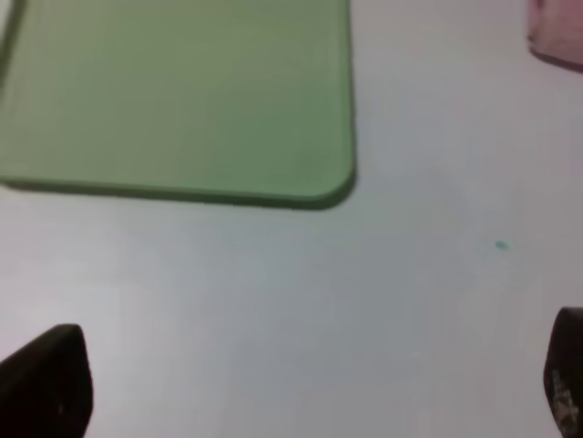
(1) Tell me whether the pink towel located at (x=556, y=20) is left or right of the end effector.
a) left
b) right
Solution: b) right
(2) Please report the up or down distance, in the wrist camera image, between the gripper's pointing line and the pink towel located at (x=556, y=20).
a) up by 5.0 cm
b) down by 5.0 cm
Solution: a) up by 5.0 cm
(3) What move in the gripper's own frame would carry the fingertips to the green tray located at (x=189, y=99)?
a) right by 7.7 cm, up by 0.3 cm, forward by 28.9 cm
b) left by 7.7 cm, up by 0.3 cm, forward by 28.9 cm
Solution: b) left by 7.7 cm, up by 0.3 cm, forward by 28.9 cm
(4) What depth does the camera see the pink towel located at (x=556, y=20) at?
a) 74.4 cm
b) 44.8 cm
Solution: b) 44.8 cm
